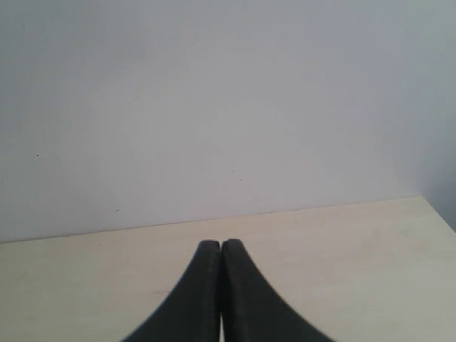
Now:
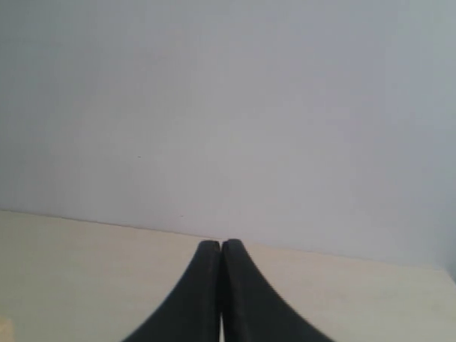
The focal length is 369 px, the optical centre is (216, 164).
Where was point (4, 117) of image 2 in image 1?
out of view
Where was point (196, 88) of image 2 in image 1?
[84, 57]
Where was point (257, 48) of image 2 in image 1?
out of view
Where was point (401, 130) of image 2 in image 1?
[354, 59]
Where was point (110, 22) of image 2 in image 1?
out of view
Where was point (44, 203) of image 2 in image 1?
out of view
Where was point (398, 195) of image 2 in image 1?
[359, 134]
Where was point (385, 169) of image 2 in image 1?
[341, 109]
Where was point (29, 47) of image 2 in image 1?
out of view
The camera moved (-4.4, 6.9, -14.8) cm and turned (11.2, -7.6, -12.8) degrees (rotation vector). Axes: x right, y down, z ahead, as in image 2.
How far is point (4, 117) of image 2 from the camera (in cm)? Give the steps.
In image 1: out of view, so can't triangulate
Estimated depth: about 75.5 cm
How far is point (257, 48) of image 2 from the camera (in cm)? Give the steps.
In image 1: out of view, so can't triangulate
Estimated depth: about 64.4 cm
